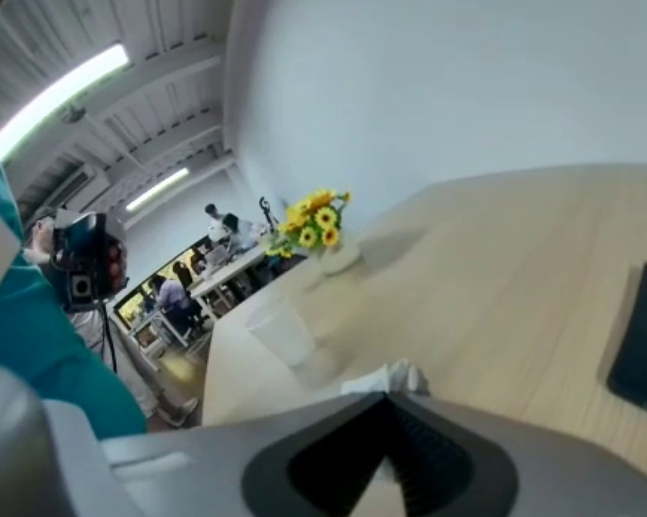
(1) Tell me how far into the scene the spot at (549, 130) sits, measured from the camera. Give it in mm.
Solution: 405 mm.
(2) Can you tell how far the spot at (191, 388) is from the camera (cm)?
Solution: 219.2 cm.
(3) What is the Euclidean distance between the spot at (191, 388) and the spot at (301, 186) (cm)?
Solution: 244.0 cm.
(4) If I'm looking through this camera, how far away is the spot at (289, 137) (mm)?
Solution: 1927 mm.
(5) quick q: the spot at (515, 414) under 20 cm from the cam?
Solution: Yes.
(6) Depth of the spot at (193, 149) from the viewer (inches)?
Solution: 177.7 in.
